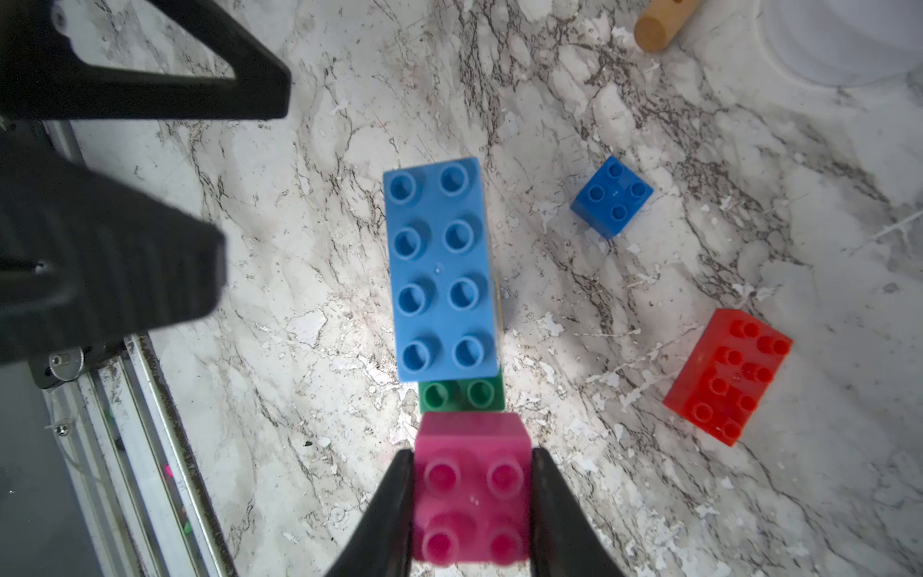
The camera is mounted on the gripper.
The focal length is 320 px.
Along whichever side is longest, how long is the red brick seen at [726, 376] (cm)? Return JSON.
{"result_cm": 6.2}
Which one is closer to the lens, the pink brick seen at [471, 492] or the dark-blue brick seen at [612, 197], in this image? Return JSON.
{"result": "pink brick"}
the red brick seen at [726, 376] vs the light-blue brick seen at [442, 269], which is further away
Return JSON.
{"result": "red brick"}
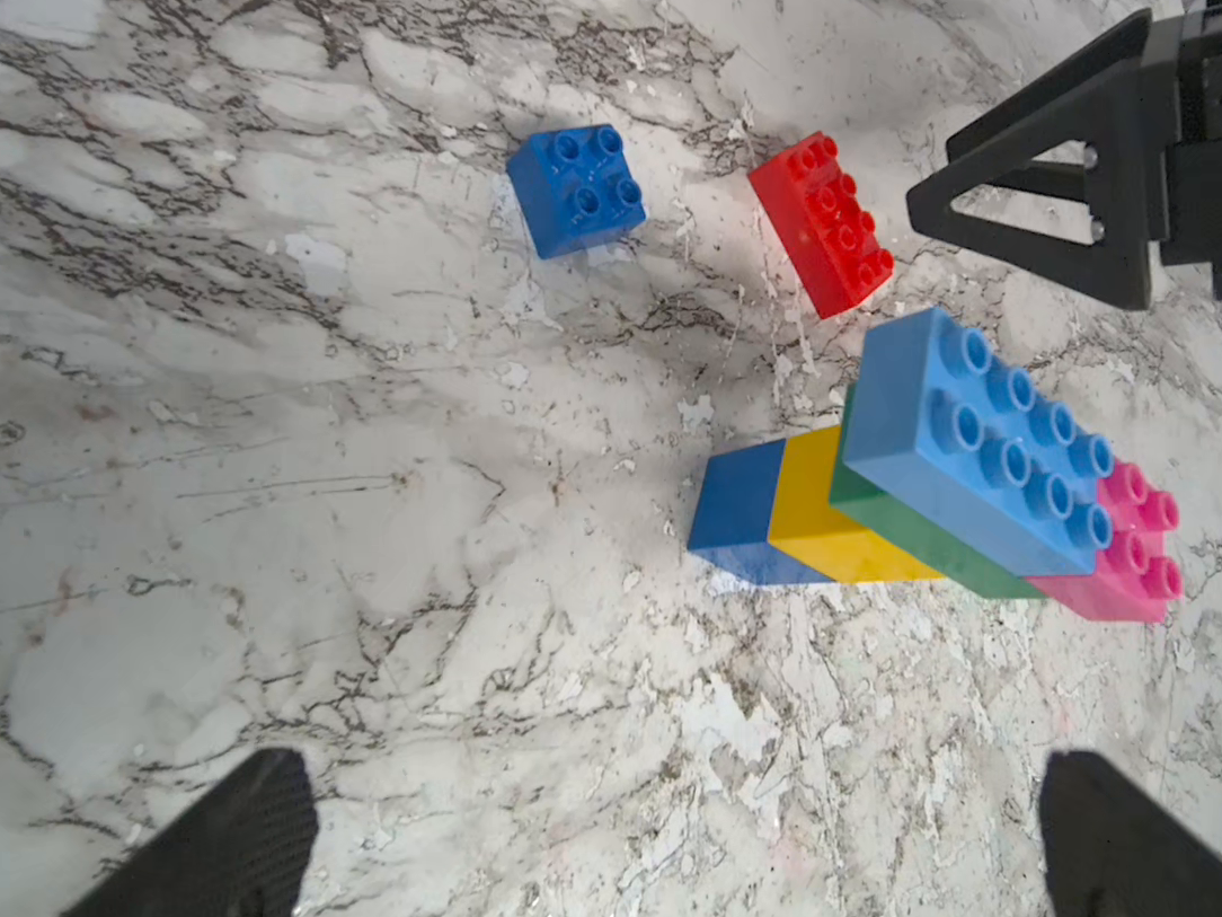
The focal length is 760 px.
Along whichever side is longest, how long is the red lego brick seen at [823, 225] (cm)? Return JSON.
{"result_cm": 6.3}
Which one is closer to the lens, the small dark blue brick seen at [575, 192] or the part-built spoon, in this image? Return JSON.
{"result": "part-built spoon"}
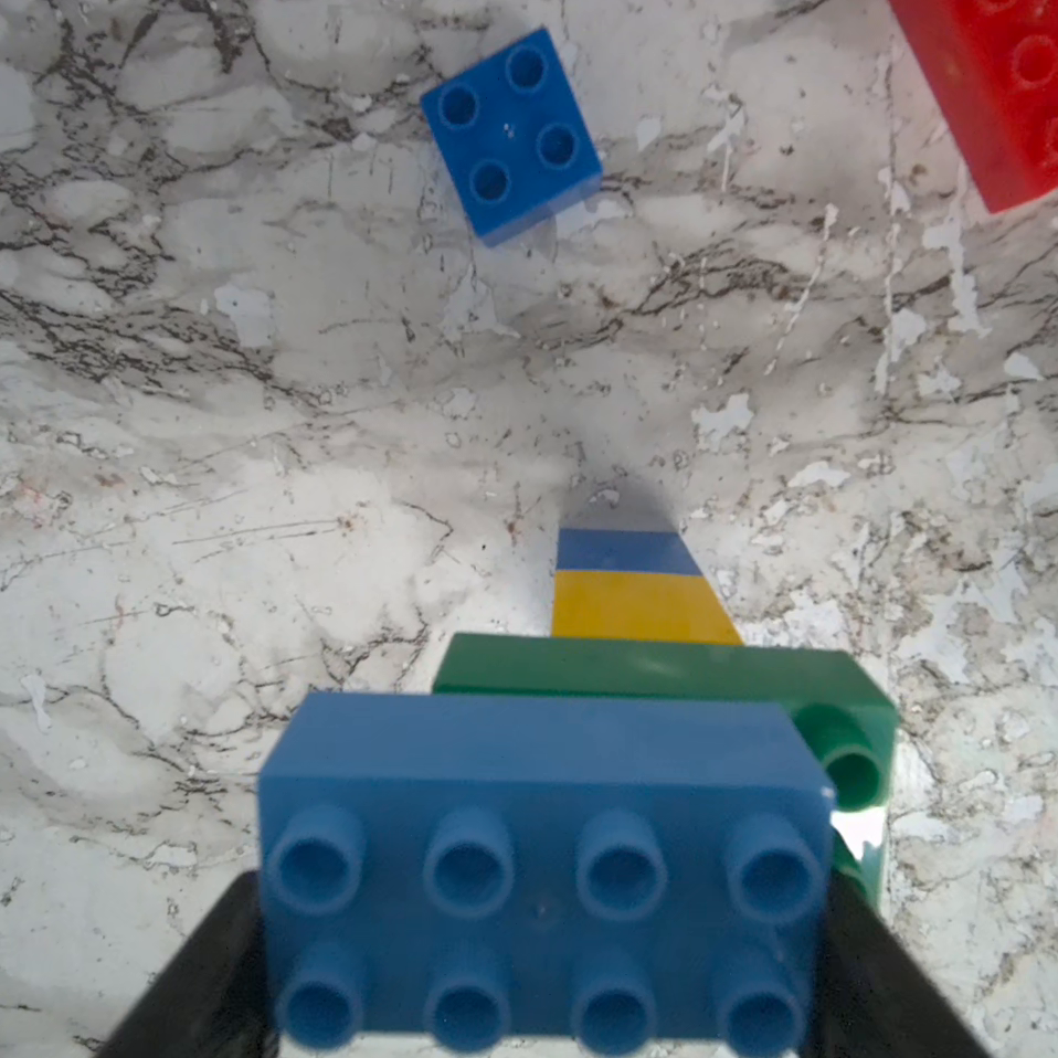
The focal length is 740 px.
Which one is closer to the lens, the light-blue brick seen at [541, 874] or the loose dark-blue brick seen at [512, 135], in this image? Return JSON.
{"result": "light-blue brick"}
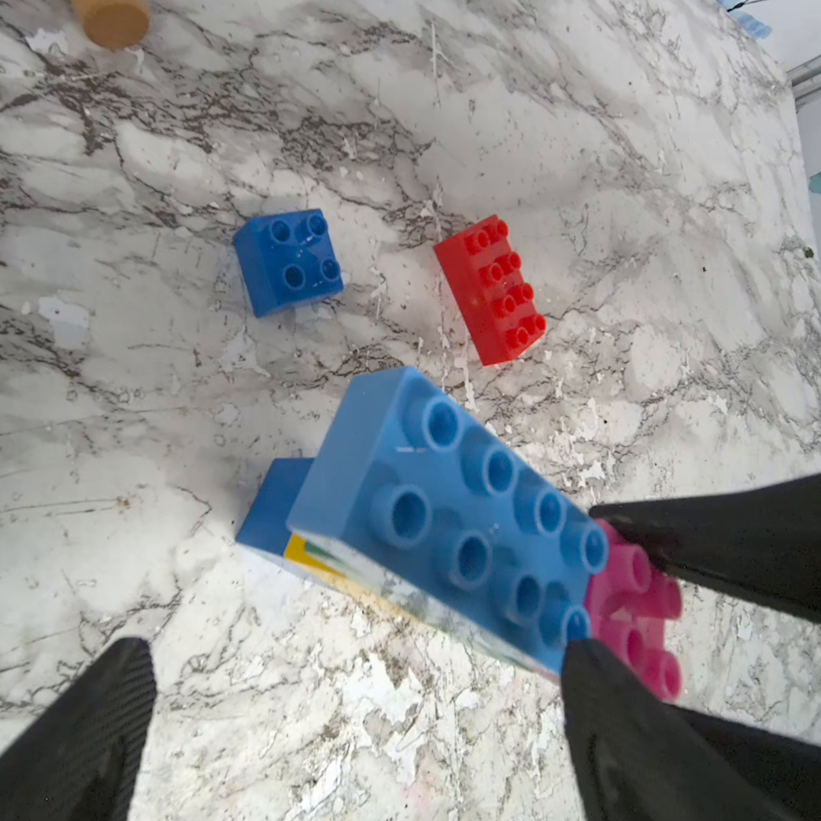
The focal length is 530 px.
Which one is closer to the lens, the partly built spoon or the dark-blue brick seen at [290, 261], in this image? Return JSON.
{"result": "partly built spoon"}
